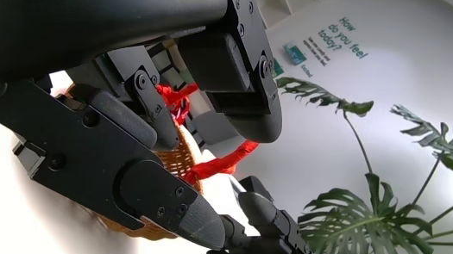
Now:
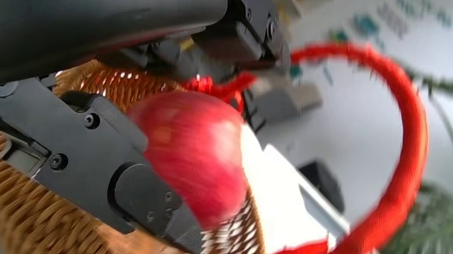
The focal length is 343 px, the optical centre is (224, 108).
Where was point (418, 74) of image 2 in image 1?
[334, 99]
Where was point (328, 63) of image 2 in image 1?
hidden
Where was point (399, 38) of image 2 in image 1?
[321, 65]
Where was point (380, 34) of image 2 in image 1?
[306, 61]
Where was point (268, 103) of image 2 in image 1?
[207, 124]
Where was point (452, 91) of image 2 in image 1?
[361, 114]
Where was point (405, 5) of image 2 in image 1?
[326, 38]
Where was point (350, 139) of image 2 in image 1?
[281, 156]
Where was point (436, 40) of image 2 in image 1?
[351, 69]
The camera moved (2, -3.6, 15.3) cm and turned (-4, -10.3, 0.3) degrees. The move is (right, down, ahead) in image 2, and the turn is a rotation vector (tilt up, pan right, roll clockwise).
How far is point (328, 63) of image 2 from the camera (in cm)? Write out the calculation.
Match in image 1: hidden, so can't triangulate
Depth by eye ~ 341.5 cm
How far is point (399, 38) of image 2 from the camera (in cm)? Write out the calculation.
Match in image 1: (321, 65)
Lens distortion: small
Corrected for the turn = (321, 65) rotated by (4, 10.3, -0.3) degrees = (393, 36)
Shift in x = 393 - 399 = -6 px, too small to triangulate
Depth by eye ~ 305.4 cm
